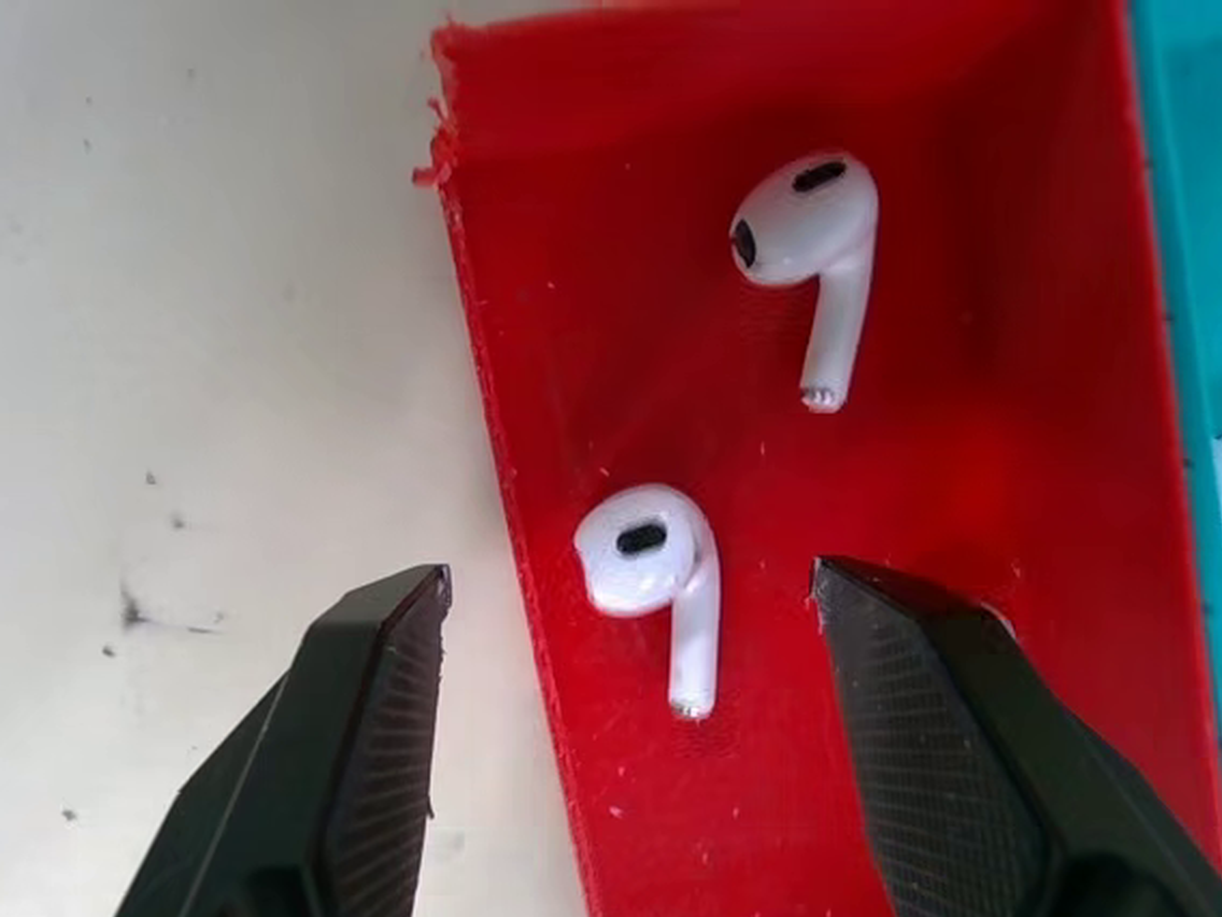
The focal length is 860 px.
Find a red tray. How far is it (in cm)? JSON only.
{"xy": [990, 558], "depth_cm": 14.3}
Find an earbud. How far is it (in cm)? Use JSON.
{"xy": [652, 562], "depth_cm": 12.0}
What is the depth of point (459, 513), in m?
0.13
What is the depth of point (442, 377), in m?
0.13
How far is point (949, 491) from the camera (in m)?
0.14
